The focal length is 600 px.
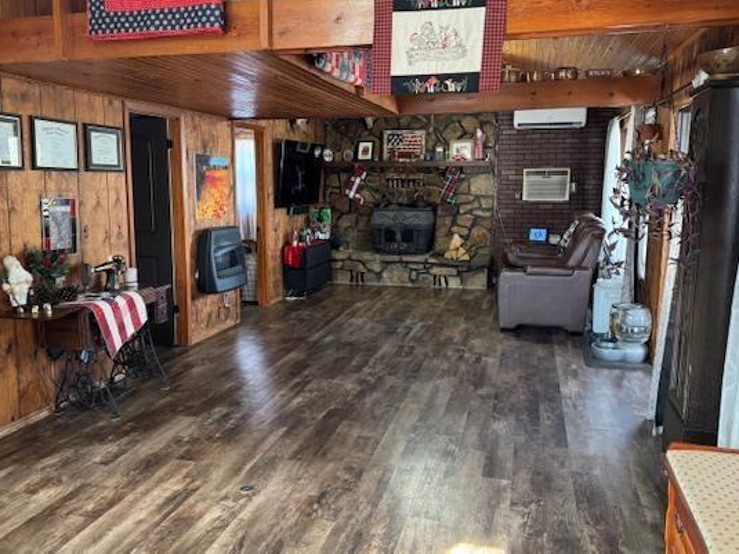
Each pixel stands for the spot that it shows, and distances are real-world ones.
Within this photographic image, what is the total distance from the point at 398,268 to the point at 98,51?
5892 millimetres

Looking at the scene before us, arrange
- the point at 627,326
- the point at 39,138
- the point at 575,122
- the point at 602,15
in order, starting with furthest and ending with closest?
1. the point at 575,122
2. the point at 627,326
3. the point at 39,138
4. the point at 602,15

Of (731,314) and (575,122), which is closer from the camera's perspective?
(731,314)

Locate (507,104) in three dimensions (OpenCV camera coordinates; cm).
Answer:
(134, -167, 575)

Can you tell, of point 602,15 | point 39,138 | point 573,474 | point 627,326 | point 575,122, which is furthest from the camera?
point 575,122

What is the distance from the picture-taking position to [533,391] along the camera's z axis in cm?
423

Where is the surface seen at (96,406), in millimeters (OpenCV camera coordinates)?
(-1799, 852, 3920)

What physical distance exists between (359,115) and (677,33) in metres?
2.85

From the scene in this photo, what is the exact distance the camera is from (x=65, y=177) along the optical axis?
3.81 m

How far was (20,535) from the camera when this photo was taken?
2.49 metres

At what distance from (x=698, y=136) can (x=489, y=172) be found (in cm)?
550

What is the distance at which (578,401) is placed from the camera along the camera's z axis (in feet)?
13.3

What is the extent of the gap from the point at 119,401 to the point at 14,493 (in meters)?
1.22

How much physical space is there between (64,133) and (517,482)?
3401 mm

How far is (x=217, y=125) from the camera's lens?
565 centimetres

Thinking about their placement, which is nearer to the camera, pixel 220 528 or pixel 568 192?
pixel 220 528

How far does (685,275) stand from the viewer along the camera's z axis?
9.92ft

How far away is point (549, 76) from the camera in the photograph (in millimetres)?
5615

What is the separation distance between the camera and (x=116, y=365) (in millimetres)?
4396

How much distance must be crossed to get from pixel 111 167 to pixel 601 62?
4612mm

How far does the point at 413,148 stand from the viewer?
27.8ft

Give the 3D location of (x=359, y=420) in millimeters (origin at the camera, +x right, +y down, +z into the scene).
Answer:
(-61, 882, 3708)

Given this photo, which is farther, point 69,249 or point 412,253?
point 412,253
